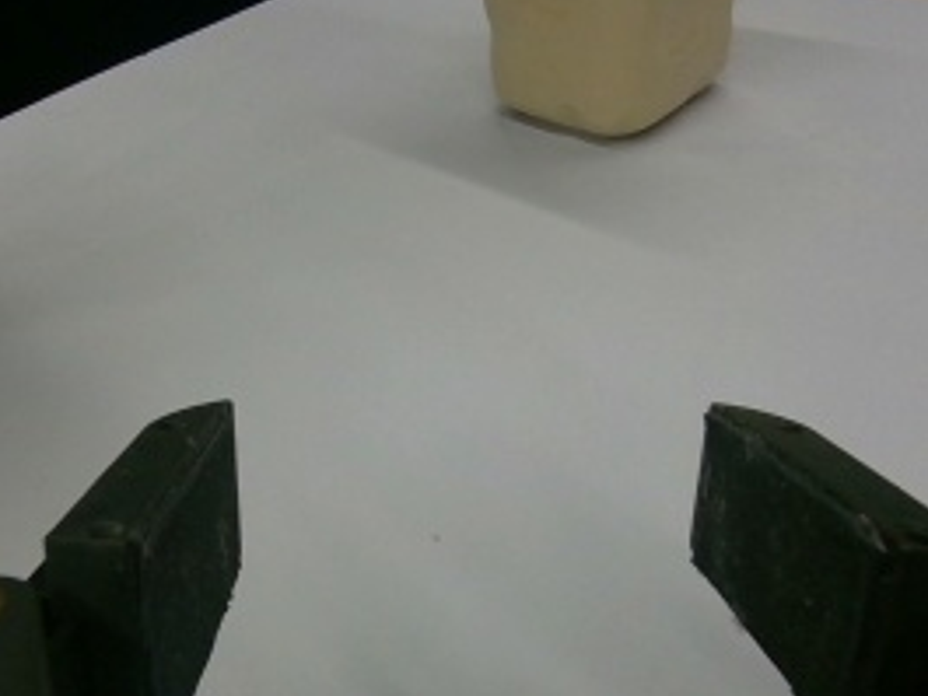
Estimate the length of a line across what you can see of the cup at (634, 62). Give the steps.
True size ≈ 9.4 cm
Edge pixels: (492, 62), (723, 62)
Size in pixels = 723 - 492 = 231 px
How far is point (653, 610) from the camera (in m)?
0.167
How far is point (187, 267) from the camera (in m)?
0.298
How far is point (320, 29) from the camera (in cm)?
46.2
